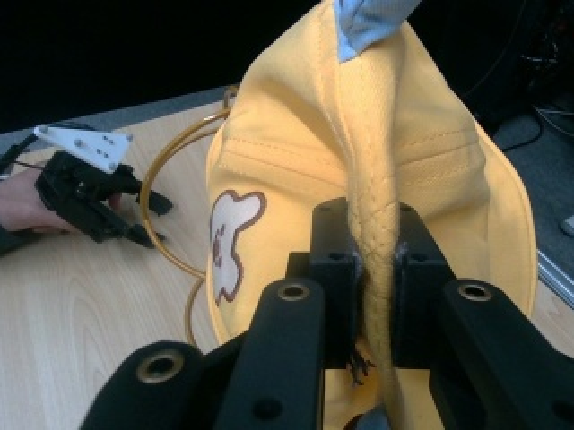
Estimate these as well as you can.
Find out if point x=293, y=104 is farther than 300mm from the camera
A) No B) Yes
A

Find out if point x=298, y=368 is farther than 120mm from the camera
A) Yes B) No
B

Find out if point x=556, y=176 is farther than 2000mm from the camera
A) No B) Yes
A

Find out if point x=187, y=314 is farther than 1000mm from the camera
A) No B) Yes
A

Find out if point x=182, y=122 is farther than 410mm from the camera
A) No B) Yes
B

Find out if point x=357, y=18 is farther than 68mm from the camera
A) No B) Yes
B

